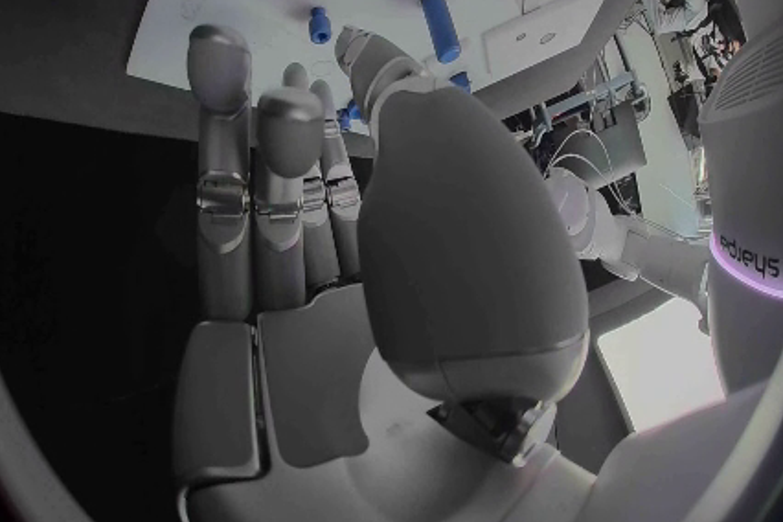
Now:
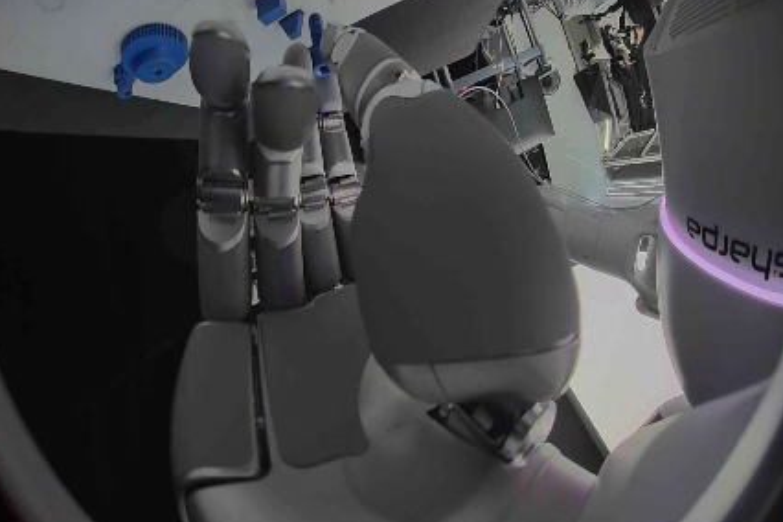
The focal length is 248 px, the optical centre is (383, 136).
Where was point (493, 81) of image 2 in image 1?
[586, 107]
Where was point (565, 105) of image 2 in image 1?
[657, 131]
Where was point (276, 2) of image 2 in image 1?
[463, 80]
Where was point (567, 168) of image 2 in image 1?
[659, 199]
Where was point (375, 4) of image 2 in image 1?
[511, 70]
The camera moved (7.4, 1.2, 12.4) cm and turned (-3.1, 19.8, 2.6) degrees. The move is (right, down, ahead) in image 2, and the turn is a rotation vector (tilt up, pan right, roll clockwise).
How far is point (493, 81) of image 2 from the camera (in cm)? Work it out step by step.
Same point in image 1: (586, 107)
Lens distortion: too large to triangulate
Estimated depth ≈ 148.8 cm
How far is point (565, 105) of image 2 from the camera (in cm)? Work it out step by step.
Same point in image 1: (657, 131)
Lens distortion: too large to triangulate
Estimated depth ≈ 288.2 cm
